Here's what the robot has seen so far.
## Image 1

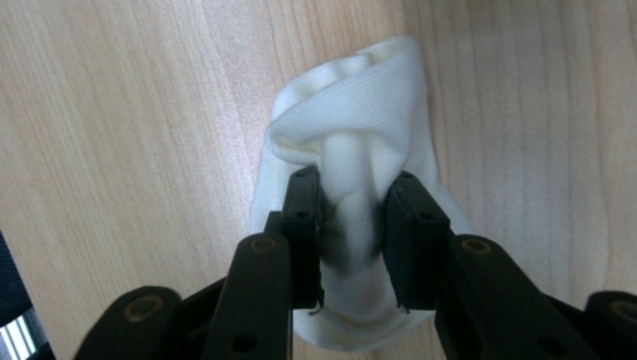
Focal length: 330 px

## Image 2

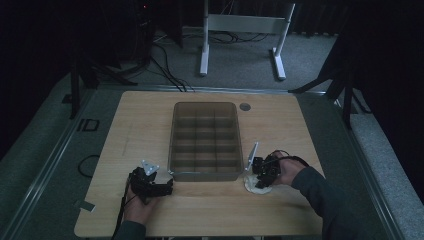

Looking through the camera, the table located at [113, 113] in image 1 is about 12.4 centimeters away.
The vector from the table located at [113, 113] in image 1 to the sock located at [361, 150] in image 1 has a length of 9.8 centimeters.
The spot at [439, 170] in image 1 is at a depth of 11.3 centimeters.
